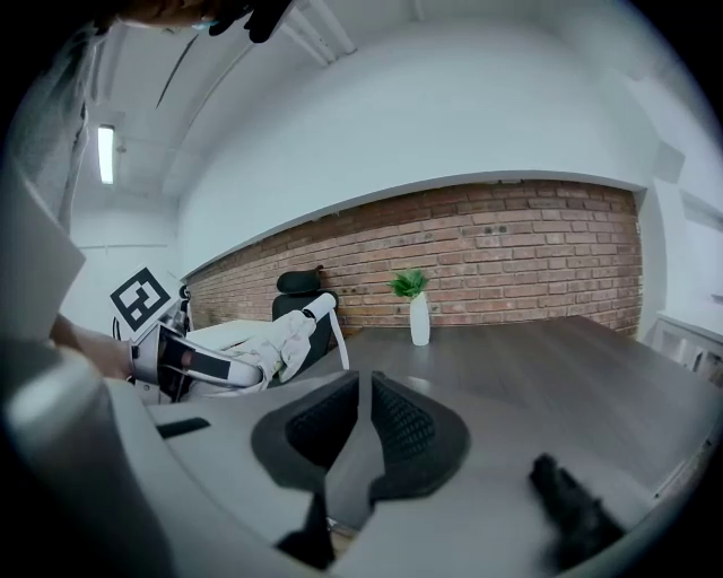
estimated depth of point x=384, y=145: 68 cm
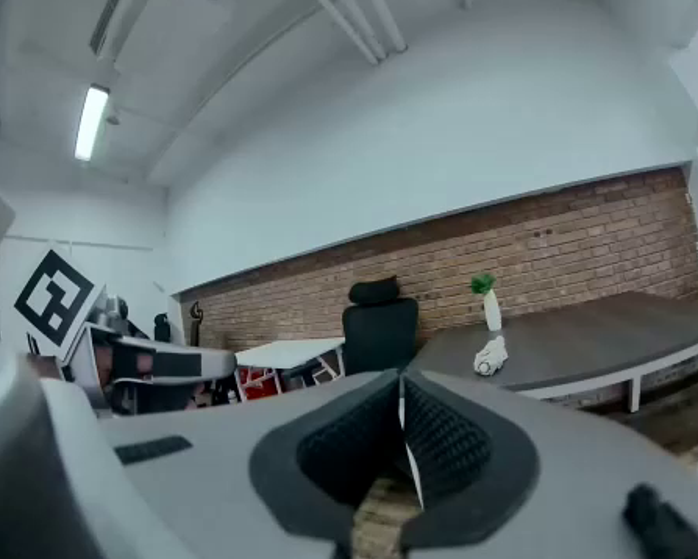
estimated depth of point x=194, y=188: 288 cm
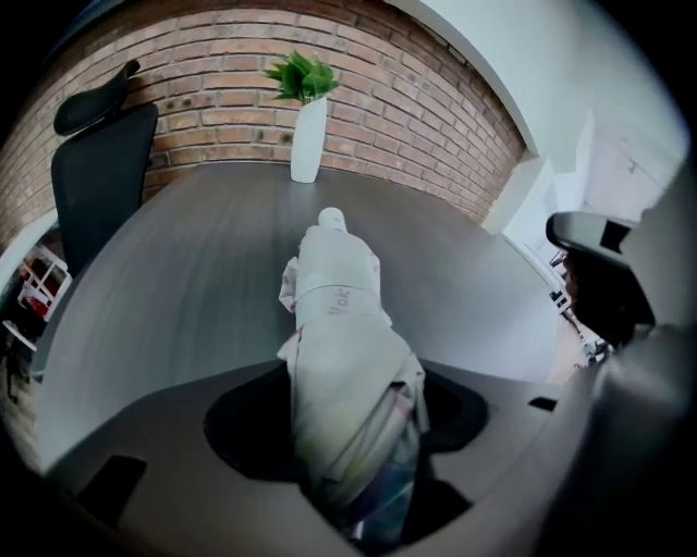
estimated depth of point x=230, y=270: 14 cm
